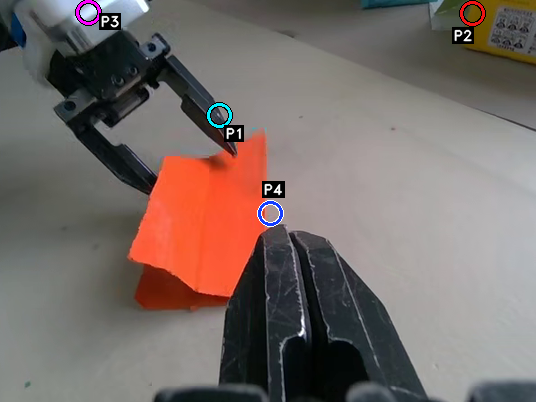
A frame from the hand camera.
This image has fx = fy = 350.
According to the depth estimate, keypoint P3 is 14.7 cm from the camera.
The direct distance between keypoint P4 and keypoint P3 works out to 13.8 cm.
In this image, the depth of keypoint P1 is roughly 23.0 cm.
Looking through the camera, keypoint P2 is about 29.4 cm away.
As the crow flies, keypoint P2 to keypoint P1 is 24.0 cm.
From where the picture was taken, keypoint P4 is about 21.9 cm away.
